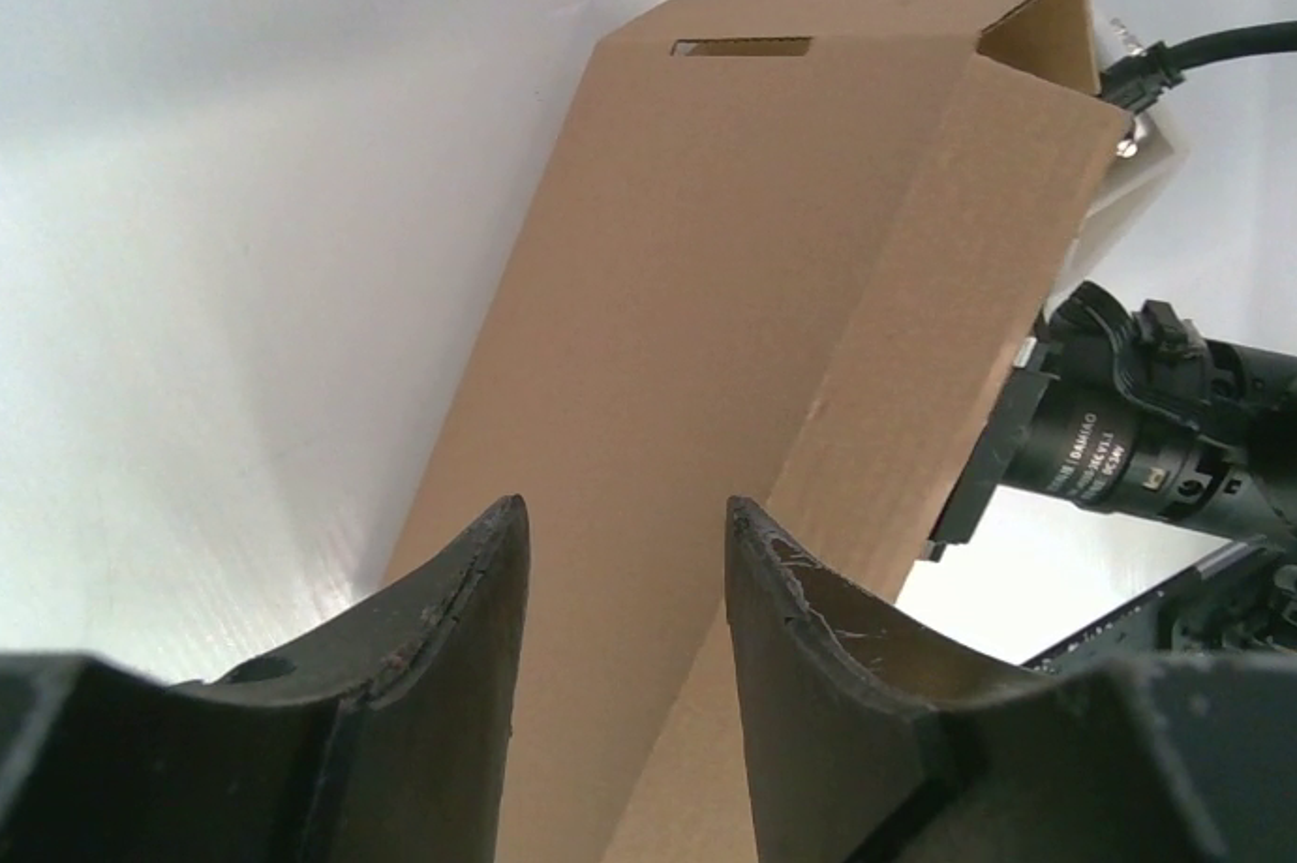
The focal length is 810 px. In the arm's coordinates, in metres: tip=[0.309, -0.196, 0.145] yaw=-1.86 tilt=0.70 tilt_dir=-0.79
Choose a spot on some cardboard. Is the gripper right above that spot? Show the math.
Cardboard: pixel (836, 143)
Where the gripper would land: (494, 388)
Gap right in the image ≈ 0.053 m
Gap up in the image ≈ 0.067 m
Image right, in the arm's axes = (cos(yaw), sin(yaw)) = (cos(-1.86), sin(-1.86)) = (-0.285, -0.958)
Image up, in the arm's axes = (-sin(yaw), cos(yaw)) = (0.958, -0.285)
Move = gap right * image right + gap up * image up = 0.053 * (-0.285, -0.958) + 0.067 * (0.958, -0.285) = (0.049, -0.070) m
Goal = tip + move = (0.309, -0.196) + (0.049, -0.070) = (0.358, -0.266) m
Length of the move = sqrt(0.049^2 + (-0.070)^2) = 0.085 m
Lined up (within 0.02 m)? 0.085 >= 0.02, so no
